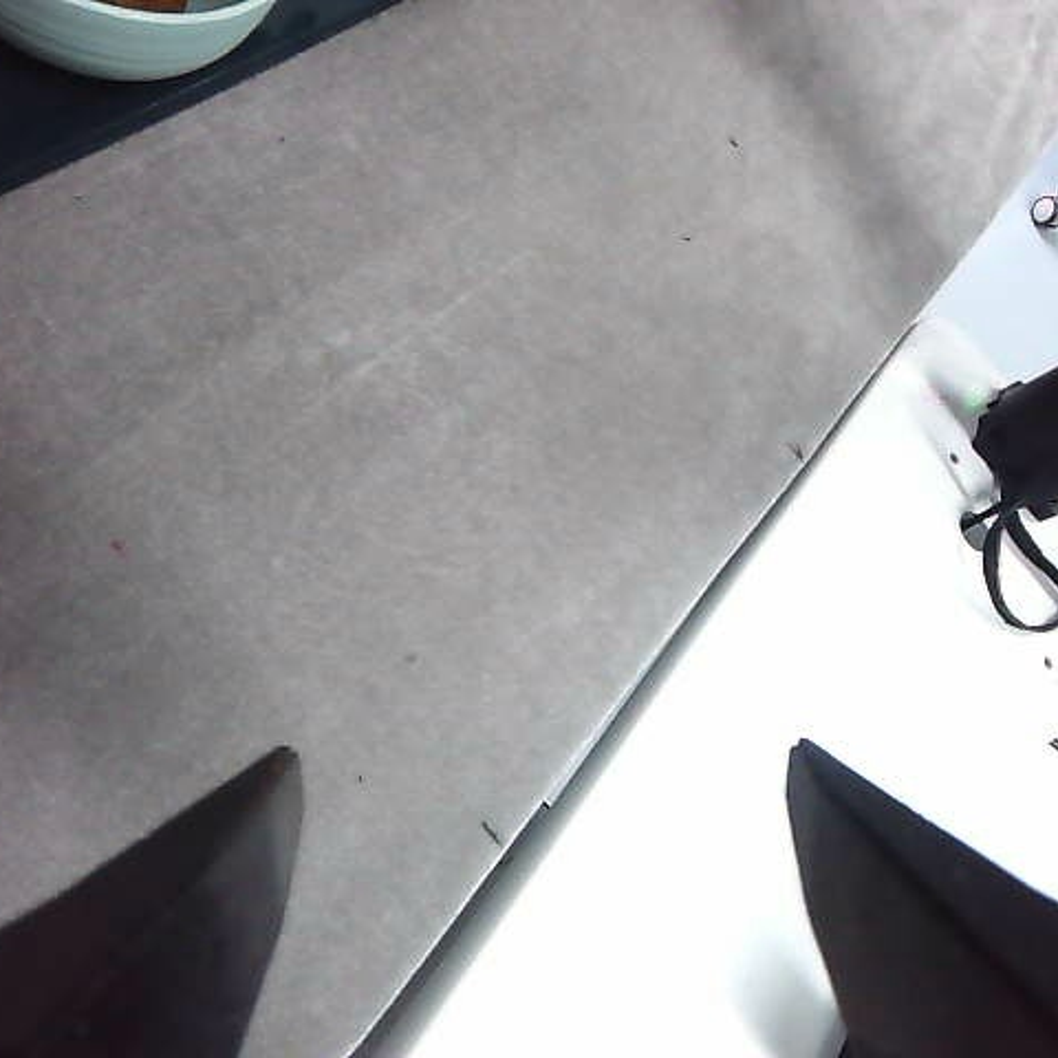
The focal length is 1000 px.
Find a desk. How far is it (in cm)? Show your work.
Location: (380, 397)
Edge pixels: (53, 175), (660, 640)
Size in the image = √((660 - 53)² + (640 - 175)²) = 765 px
Real size ≈ 25.2 cm
Depth = focal length · real size / size in the image = 1000 · 25.2 / 765 = 32.9 cm
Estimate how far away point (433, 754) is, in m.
0.312
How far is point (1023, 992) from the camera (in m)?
0.071
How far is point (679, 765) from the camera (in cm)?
35.6
